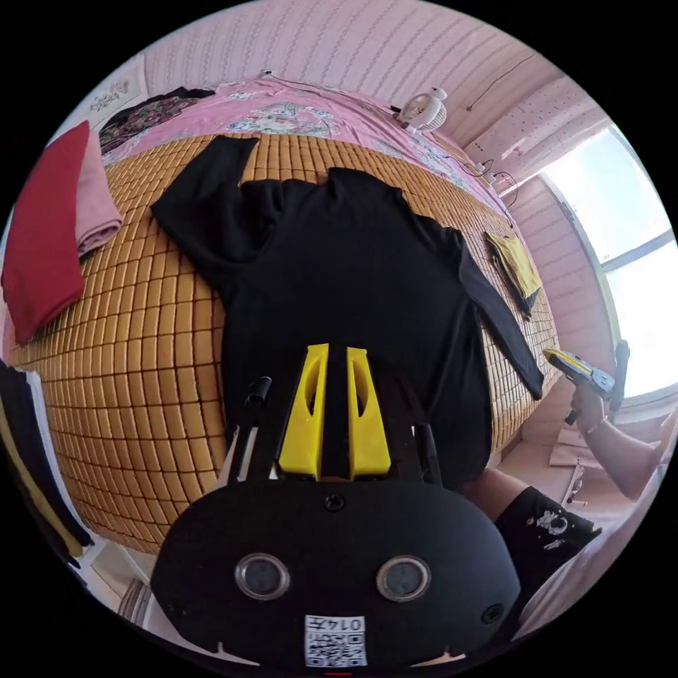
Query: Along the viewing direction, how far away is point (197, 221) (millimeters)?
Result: Looks like 209 mm.
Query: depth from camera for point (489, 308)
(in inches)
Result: The depth is 15.8 in.
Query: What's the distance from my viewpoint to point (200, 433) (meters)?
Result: Its depth is about 0.183 m.
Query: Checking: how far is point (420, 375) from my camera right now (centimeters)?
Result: Looks like 30.4 cm.
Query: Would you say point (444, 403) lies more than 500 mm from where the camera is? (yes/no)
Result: No
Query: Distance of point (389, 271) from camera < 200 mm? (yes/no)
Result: No
